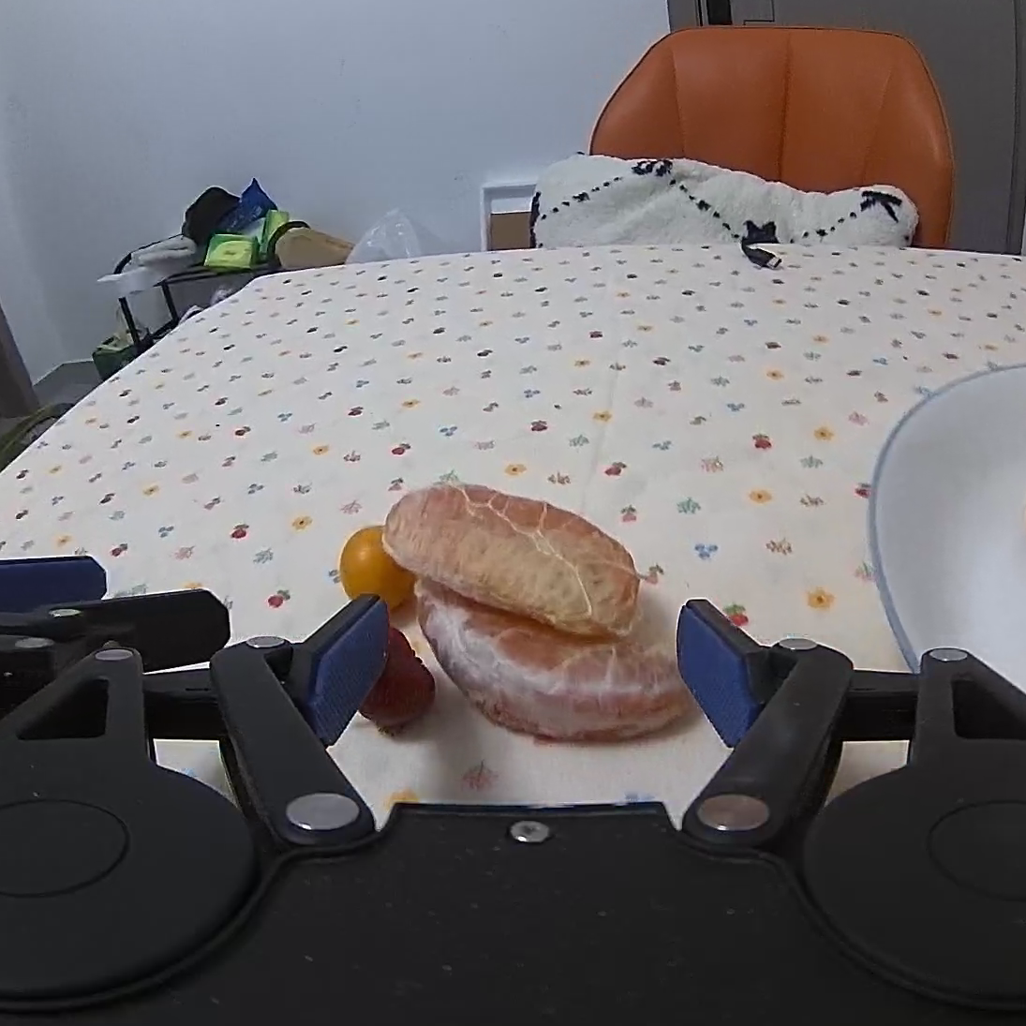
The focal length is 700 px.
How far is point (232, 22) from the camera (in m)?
1.536
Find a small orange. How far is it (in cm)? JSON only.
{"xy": [366, 570], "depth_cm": 19.6}
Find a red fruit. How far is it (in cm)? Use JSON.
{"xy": [403, 692], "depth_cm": 16.0}
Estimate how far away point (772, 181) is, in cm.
83.1
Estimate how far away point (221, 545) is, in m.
0.243
